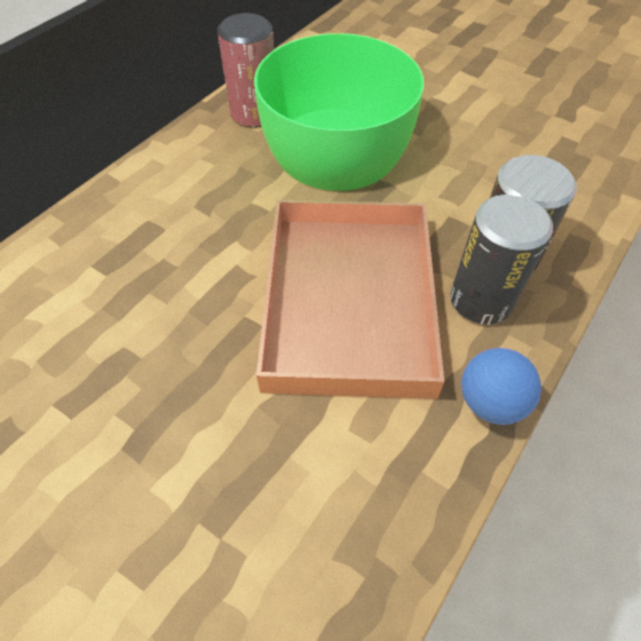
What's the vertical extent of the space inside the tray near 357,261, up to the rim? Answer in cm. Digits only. 3.1
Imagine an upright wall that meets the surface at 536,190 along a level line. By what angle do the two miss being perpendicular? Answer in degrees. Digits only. 0
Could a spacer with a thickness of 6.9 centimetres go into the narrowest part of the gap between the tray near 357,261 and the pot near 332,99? no
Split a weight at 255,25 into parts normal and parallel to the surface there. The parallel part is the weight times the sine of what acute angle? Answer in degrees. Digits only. 0
